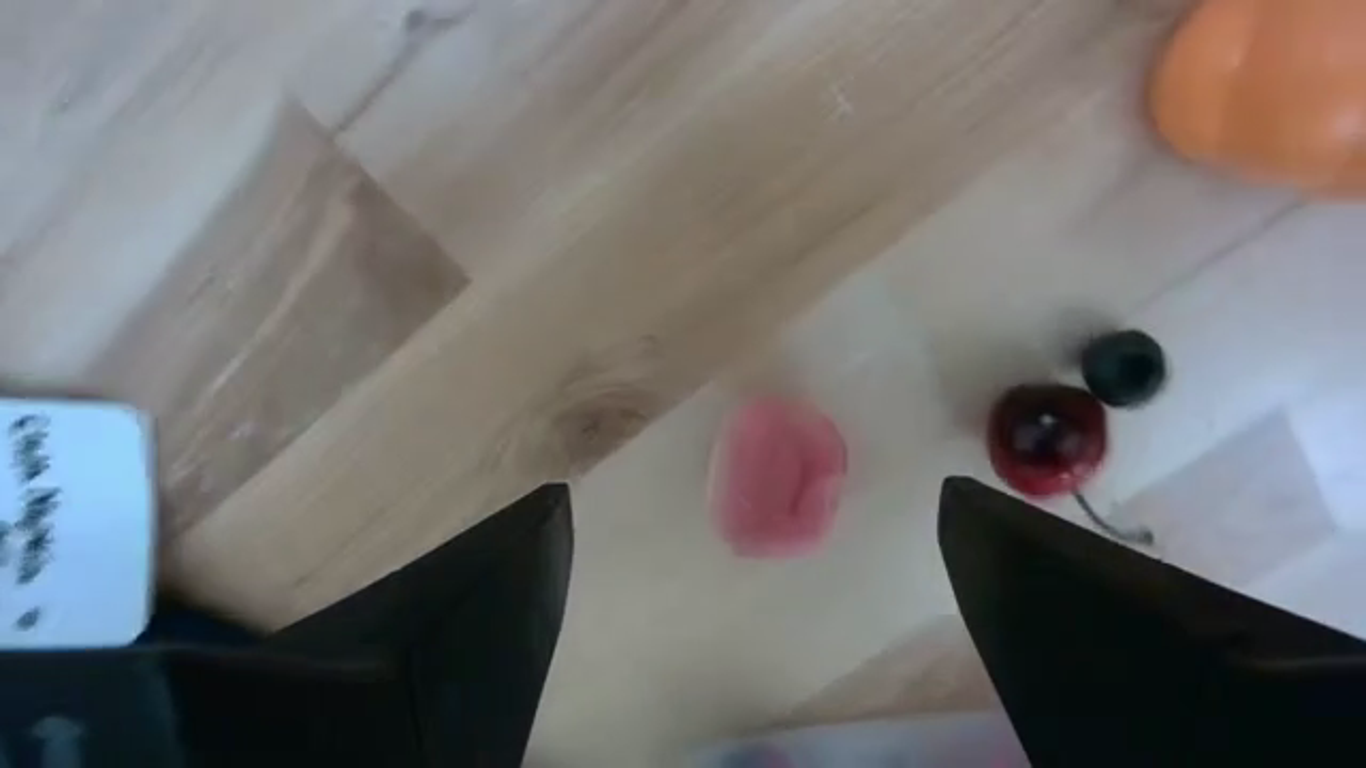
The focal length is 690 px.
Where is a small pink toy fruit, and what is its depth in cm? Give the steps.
Pixel: (777, 474)
Edge pixels: (780, 397), (780, 555)
Size in pixels = 555 - 397 = 158 px
Actual size ~ 3.2 cm
Depth = focal length * actual size / size in pixels = 690 * 3.2 / 158 = 14.0 cm
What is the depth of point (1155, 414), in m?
0.155
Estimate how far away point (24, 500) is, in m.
0.132
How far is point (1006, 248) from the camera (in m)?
0.136
